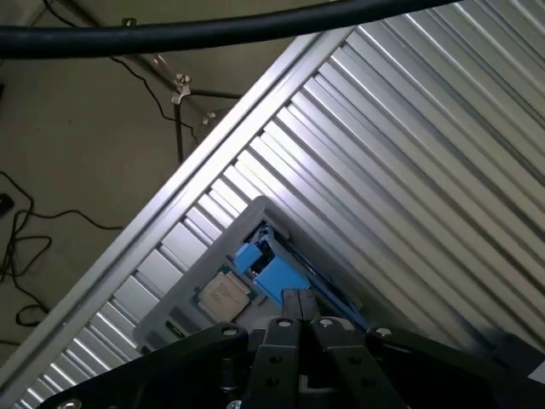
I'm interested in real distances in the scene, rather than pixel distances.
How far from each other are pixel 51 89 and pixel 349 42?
4.312 ft

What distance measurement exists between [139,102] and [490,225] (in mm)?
1197

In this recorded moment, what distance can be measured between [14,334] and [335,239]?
1.45 meters

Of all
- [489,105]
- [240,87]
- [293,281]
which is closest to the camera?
[293,281]

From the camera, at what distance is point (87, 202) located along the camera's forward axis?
1.23m

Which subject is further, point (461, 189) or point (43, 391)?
point (43, 391)

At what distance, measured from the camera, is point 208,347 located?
96 mm

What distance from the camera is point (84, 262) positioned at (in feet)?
4.04

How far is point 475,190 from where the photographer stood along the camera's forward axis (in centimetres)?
34.0

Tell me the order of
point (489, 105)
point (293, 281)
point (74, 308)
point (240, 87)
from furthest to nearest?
point (240, 87)
point (74, 308)
point (489, 105)
point (293, 281)

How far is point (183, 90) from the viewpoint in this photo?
0.83m

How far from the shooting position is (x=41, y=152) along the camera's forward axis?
125.0 cm

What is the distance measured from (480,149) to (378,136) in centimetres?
10.4

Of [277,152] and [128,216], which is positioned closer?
[277,152]

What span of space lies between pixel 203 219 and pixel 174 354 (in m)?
0.27

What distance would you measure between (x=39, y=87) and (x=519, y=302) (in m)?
1.55

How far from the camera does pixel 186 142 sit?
114.3cm

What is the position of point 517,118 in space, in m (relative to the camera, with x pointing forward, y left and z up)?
(0.334, -0.247, 0.090)

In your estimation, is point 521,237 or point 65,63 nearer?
point 521,237

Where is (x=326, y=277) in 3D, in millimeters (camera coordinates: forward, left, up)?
(330, -54, -68)

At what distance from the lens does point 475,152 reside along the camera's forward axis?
0.34 meters

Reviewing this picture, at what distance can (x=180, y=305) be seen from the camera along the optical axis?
0.35 meters

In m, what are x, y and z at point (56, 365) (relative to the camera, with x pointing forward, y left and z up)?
(0.366, 0.238, -0.173)
